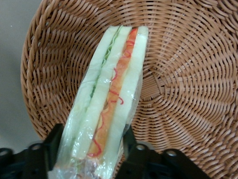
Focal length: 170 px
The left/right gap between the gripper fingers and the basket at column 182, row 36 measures 10 centimetres right.
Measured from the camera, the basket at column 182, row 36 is 19 centimetres away.
